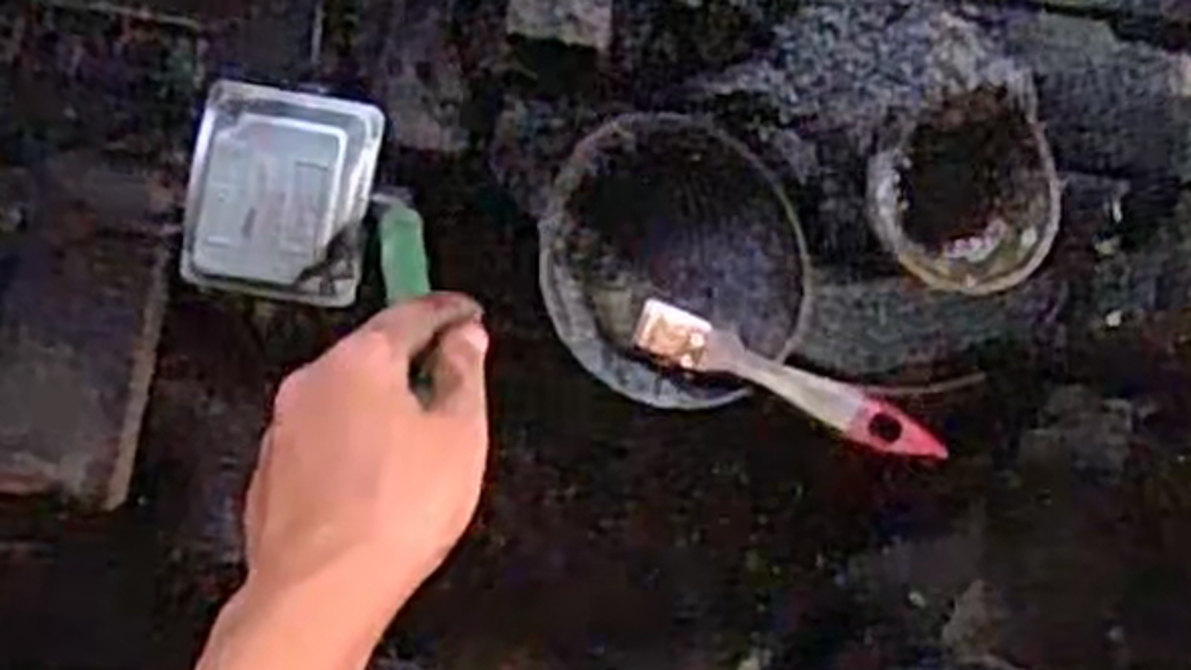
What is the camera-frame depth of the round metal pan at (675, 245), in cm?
67.5
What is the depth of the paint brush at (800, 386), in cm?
65.0
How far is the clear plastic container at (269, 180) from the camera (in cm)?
64.2
